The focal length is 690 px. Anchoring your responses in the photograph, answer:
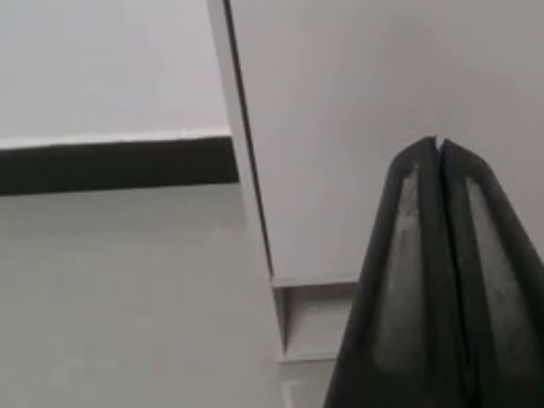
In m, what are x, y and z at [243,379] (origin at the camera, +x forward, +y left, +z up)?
(0.647, 0.025, -0.163)

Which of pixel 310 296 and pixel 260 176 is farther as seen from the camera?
pixel 310 296

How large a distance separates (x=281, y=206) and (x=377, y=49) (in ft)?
0.459

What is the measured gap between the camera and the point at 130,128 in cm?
74.6

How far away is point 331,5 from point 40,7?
1.240 ft

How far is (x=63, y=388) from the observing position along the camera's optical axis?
663 millimetres

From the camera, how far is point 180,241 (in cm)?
74.6

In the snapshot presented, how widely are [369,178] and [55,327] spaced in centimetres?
38.6

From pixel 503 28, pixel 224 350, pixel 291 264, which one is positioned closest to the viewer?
pixel 503 28

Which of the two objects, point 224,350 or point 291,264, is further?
point 224,350

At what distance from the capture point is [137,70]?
69.9 cm

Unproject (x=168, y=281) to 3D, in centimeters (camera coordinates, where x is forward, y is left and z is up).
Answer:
(72.0, 10.3, -7.8)

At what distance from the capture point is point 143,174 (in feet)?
2.551

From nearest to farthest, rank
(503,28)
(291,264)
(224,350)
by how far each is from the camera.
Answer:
(503,28) < (291,264) < (224,350)

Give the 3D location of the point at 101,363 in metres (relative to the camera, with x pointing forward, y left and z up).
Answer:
(0.674, 0.157, -0.149)

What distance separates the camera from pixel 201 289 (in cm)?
70.9

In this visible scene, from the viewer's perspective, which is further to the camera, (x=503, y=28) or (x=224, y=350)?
(x=224, y=350)

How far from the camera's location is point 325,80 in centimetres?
40.6

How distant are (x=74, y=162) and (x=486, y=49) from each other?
50.5cm

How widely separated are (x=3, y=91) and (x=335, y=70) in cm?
43.7

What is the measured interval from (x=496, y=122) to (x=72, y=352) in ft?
1.513

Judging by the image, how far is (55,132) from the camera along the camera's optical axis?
2.466 feet

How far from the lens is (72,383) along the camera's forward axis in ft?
2.180
